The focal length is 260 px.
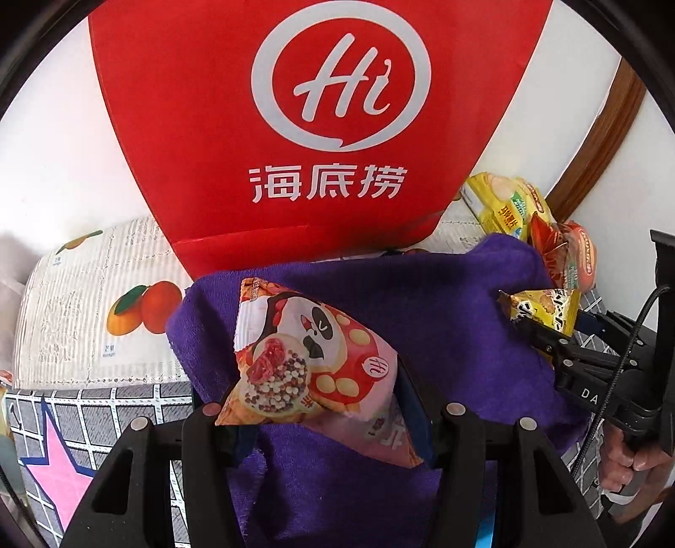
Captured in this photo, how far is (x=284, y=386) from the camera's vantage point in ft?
0.23

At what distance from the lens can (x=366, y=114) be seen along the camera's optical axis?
10.4cm

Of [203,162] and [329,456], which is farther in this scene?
[329,456]

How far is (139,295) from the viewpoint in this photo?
0.607ft

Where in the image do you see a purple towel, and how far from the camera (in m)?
(422, 304), 0.205 m

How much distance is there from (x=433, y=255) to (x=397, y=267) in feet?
0.12

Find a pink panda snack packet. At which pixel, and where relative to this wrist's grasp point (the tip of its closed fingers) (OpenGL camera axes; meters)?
[312, 358], offset (-0.006, 0.013, 0.049)

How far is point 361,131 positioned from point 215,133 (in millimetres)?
73

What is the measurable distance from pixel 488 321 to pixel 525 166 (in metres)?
0.34

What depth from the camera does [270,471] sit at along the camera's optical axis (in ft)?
0.45

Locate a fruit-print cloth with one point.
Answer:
[106, 304]

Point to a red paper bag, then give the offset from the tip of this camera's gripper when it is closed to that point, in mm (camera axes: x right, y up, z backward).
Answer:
[295, 127], offset (-17, 114, 25)

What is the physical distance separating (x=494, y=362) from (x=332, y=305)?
0.15m

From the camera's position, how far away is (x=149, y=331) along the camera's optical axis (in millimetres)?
172

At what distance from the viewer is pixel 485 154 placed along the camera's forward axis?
0.952 ft

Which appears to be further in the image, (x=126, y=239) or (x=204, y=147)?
(x=126, y=239)

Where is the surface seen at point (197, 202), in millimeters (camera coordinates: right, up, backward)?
(-80, 54, -132)

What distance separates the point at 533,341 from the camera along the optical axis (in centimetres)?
15.4

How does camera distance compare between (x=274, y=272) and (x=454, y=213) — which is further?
(x=454, y=213)

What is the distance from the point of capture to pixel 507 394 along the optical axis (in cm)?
18.1

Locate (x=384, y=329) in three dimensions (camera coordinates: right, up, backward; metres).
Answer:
(0.039, -0.028, -0.192)
